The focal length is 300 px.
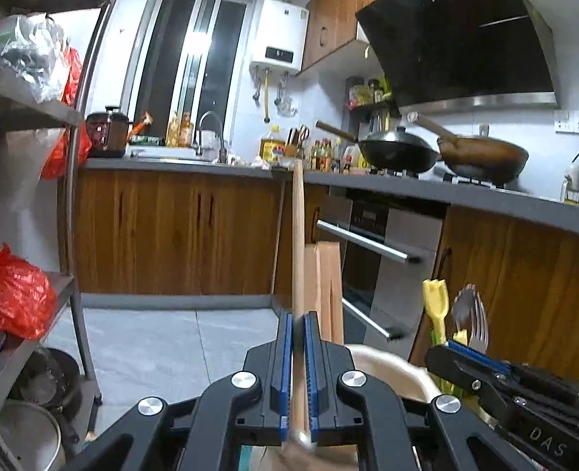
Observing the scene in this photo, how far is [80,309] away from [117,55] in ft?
5.35

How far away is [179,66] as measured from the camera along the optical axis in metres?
1.82

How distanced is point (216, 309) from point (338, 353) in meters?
1.59

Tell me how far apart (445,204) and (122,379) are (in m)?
1.19

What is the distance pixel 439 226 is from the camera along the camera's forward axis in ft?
2.03

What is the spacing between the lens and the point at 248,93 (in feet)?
6.30

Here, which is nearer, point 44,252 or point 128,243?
point 44,252

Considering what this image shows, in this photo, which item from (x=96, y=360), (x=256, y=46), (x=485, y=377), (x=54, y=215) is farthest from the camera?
(x=256, y=46)

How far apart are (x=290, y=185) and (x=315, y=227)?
14.38 inches

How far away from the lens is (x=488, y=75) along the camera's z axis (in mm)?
846

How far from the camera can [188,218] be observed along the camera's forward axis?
1.43 metres

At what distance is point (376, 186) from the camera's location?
2.644ft

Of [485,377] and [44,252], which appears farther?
[44,252]

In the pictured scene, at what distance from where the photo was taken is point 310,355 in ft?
0.30

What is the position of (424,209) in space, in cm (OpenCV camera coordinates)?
(33.2, -6.8, 68.4)

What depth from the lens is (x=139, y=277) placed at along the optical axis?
54.87 inches

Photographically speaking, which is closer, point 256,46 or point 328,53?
point 328,53

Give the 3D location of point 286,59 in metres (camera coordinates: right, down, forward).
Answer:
(-0.028, -1.200, 1.789)

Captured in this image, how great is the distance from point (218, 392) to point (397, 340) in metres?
0.75

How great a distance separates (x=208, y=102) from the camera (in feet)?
6.42

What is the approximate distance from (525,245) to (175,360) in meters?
1.23

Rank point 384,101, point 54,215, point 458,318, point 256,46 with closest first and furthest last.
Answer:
point 458,318 < point 54,215 < point 384,101 < point 256,46

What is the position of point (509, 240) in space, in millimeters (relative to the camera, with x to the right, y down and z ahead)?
(408, 3, 445)
